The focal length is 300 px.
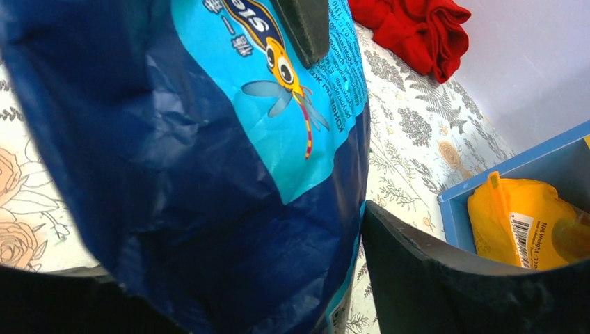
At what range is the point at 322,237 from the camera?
8.2 centimetres

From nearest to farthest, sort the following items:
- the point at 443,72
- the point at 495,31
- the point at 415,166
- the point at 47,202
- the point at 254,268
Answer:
the point at 254,268, the point at 47,202, the point at 415,166, the point at 443,72, the point at 495,31

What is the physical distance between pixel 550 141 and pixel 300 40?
257 mm

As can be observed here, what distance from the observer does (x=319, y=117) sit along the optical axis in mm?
85

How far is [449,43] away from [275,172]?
456mm

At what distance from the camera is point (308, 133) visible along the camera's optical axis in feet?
0.257

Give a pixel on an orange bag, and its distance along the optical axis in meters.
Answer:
(529, 223), 0.246 meters

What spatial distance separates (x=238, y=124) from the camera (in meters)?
0.064

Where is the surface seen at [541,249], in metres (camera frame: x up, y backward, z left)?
(-0.066, -0.247, -0.203)

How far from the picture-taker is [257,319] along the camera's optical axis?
75 mm

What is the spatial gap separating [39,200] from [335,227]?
6.33 inches

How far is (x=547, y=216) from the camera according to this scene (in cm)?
25.0

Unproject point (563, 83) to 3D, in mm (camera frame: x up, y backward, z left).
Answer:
(130, -443, -395)

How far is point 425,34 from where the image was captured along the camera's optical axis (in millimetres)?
415

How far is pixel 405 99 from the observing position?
390 millimetres

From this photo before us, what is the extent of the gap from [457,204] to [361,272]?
14.8 centimetres

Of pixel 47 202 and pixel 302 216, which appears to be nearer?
pixel 302 216

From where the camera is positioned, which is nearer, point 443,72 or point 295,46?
point 295,46
